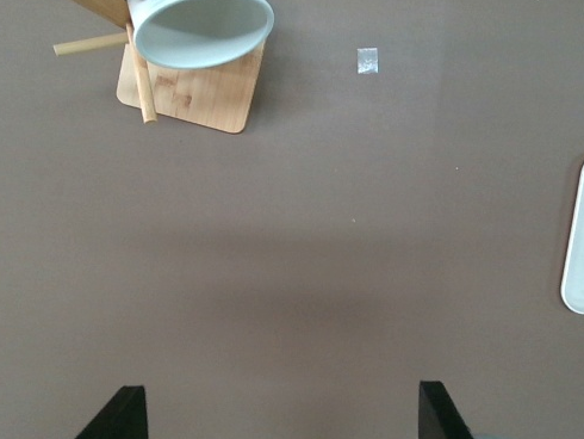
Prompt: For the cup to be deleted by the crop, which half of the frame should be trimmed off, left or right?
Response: left

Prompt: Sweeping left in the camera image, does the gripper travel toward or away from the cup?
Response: toward

